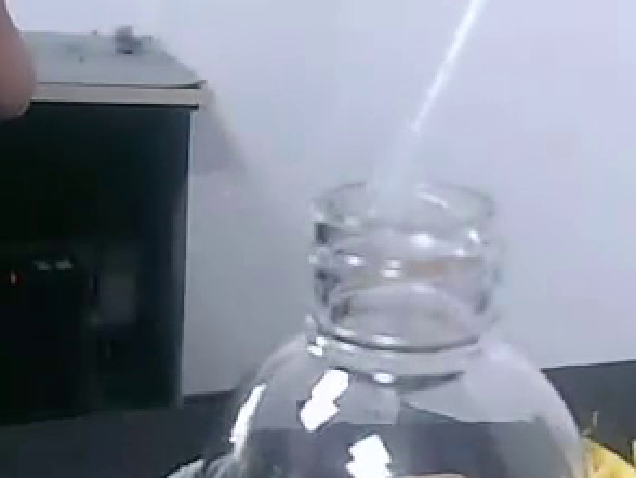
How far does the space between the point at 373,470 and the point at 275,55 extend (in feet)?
4.886

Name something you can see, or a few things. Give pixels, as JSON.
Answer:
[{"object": "thin tube", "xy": [474, 3]}]

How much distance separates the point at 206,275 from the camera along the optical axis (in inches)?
63.37

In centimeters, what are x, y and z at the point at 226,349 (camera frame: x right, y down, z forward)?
(-15.2, 18.3, 162.5)

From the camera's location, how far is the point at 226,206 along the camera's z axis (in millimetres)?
1592

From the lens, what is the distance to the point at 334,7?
154.6 cm

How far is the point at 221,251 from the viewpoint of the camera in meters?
1.604

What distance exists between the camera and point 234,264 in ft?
5.266

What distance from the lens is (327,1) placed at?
1.543m

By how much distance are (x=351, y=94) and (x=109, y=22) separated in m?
0.381

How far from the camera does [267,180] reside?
62.36 inches

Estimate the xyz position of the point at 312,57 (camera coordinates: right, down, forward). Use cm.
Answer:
(-0.7, -28.2, 155.8)

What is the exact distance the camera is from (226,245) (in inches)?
63.06

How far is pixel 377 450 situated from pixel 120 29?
1.527 meters
